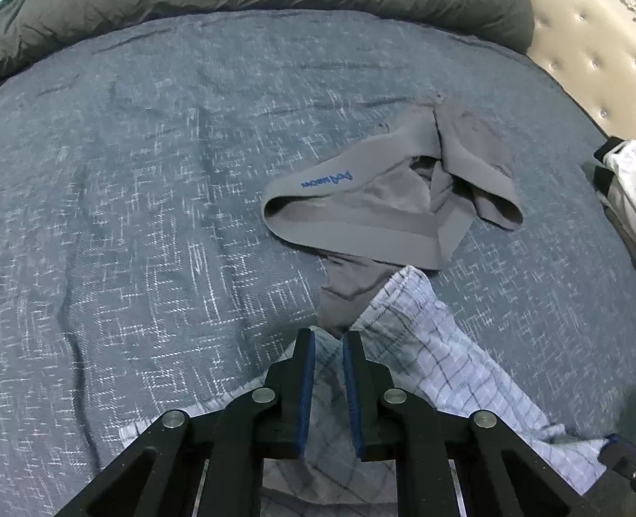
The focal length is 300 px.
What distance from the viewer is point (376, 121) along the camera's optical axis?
24.9 centimetres

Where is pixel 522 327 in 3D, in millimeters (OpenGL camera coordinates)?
(146, -50, -172)

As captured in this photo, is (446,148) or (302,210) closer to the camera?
(302,210)

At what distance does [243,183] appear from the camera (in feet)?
0.625

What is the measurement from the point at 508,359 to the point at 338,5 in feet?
2.009

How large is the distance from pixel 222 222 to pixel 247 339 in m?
0.073

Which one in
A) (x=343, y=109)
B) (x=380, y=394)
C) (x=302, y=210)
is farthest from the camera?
(x=343, y=109)

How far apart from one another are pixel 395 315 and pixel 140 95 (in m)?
0.308

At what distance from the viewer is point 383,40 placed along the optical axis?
375 mm

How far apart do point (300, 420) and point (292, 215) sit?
0.118 m

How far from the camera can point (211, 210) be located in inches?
6.94

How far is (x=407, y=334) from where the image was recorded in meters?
0.142

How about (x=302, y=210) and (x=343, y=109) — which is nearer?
(x=302, y=210)

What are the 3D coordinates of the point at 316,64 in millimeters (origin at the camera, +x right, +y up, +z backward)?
(-4, 226, -293)

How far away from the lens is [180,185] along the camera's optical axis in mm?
182

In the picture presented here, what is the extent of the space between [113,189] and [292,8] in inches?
18.64

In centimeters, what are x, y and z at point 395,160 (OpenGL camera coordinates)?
(5.1, 6.5, -18.3)

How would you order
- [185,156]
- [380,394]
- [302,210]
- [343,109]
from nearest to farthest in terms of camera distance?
[380,394] → [302,210] → [185,156] → [343,109]

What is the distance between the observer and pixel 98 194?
16.8cm

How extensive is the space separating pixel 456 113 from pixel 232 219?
207 mm

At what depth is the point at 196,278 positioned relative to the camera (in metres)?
0.154

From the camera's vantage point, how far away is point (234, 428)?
63mm

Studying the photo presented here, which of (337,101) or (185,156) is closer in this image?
(185,156)
